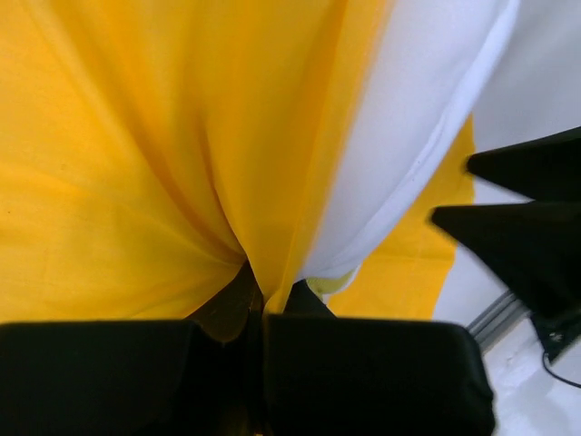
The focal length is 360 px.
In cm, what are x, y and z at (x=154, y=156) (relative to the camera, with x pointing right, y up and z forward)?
(-7.6, 3.5, 19.8)

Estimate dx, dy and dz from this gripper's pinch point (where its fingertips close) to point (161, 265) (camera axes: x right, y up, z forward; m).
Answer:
(-0.075, -0.013, 0.073)

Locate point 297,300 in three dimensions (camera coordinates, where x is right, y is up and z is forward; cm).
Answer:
(0.2, -2.1, 9.1)

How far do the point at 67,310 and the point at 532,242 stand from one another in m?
0.274

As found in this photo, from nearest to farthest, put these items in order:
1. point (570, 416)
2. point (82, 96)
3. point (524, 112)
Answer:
1. point (82, 96)
2. point (524, 112)
3. point (570, 416)

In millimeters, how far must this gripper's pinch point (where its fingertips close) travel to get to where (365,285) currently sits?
178

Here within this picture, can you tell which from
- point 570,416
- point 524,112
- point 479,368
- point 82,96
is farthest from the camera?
point 570,416

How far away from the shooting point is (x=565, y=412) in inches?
19.50

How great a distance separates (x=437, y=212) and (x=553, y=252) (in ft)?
0.188

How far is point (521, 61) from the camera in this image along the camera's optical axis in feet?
0.987

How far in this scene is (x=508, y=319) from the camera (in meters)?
0.397

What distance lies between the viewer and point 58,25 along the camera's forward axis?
0.569ft

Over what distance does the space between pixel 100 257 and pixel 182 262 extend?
54 millimetres

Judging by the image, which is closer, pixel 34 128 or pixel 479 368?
pixel 479 368

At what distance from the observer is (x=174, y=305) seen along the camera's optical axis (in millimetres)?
225

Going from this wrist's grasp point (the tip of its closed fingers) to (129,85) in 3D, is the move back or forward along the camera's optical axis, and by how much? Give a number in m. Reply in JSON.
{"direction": "forward", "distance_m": 0.037}

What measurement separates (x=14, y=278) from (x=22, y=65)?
0.126m

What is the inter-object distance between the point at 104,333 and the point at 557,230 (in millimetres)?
186

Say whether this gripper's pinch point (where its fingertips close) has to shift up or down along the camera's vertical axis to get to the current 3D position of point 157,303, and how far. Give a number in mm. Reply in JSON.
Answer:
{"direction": "down", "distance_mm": 38}

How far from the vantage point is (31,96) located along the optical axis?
0.628ft

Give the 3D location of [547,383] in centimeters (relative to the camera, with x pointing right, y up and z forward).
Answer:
(34.8, -22.1, 46.4)

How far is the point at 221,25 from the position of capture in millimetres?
174

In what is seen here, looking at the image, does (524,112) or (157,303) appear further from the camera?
(524,112)

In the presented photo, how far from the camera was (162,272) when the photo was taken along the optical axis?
0.224 m

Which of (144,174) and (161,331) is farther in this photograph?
(144,174)

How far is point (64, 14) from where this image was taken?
0.565ft

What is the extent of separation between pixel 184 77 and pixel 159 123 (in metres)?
0.028
